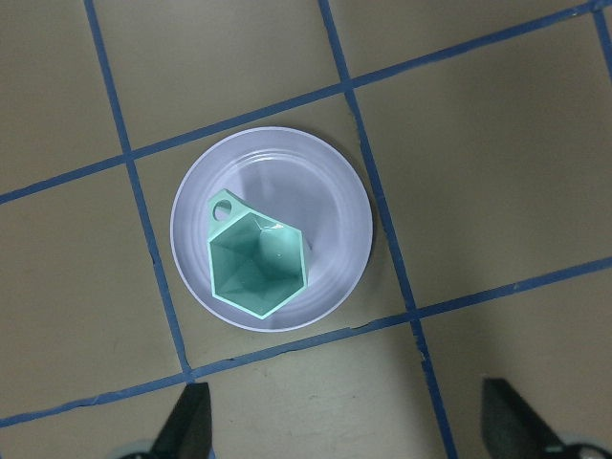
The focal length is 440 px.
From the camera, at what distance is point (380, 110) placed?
448mm

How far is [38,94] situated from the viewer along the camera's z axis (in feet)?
1.590

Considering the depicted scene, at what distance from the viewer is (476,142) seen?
17.30 inches

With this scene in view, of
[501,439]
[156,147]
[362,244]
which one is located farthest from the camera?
[156,147]

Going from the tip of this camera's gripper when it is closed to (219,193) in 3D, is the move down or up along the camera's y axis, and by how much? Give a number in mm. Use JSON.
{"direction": "up", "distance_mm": 89}

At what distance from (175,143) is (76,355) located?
25.6 cm

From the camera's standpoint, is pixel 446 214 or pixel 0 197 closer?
pixel 446 214

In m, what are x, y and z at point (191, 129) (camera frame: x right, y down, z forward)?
(-0.125, -0.105, 0.468)

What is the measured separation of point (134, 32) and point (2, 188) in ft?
0.748

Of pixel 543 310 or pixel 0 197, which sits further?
pixel 0 197

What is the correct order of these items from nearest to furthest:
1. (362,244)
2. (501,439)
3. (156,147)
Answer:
(501,439)
(362,244)
(156,147)

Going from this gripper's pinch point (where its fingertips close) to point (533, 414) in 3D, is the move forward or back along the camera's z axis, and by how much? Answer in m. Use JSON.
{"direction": "back", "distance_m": 0.039}

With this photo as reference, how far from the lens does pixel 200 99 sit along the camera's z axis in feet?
1.530

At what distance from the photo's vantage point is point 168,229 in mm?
472

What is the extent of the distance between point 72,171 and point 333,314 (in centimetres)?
32.2

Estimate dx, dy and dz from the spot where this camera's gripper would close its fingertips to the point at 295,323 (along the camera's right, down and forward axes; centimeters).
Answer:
(-2.7, 3.6, 27.9)

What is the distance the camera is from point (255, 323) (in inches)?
17.51

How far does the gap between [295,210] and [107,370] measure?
0.884 ft

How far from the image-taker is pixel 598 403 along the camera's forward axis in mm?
431

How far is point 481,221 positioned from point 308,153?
0.185 metres

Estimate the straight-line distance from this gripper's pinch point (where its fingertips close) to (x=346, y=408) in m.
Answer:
0.323

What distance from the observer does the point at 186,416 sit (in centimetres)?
12.3

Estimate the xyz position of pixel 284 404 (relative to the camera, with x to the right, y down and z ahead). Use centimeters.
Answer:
(-2.7, 18.4, 46.2)

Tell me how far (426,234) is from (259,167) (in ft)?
0.601

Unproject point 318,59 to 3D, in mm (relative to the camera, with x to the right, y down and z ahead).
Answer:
(9, -173, 453)

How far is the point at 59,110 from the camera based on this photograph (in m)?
0.482
